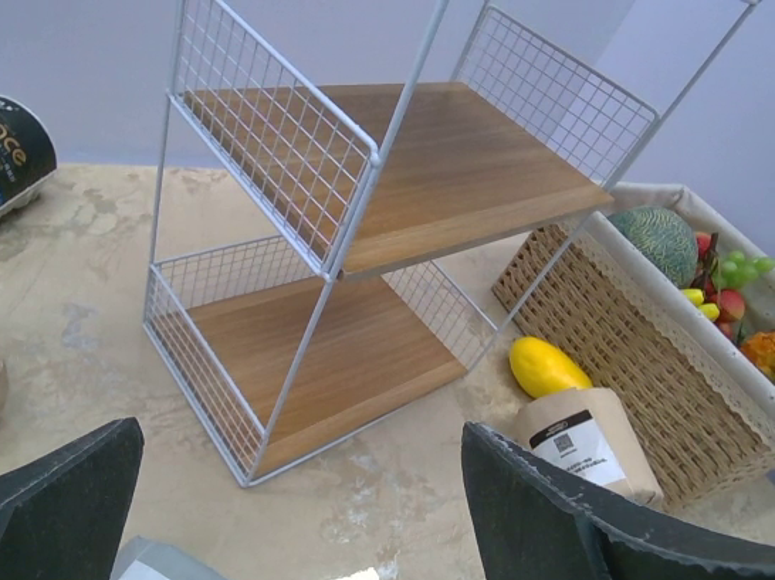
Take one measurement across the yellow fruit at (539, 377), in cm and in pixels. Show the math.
Real size ≈ 6.0 cm
Opposite edges: (526, 391), (564, 353)
Size in the image = √((564 - 526)² + (391 - 353)²) = 54 px
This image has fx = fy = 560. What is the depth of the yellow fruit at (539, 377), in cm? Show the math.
Depth = focal length · real size / size in the image = 560 · 6.0 / 54 = 62.2 cm
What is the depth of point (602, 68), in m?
0.877
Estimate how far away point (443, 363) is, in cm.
61.6
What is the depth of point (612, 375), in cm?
61.4
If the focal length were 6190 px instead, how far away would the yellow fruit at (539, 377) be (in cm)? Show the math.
Depth = focal length · real size / size in the image = 6190 · 6.0 / 54 = 687.8 cm
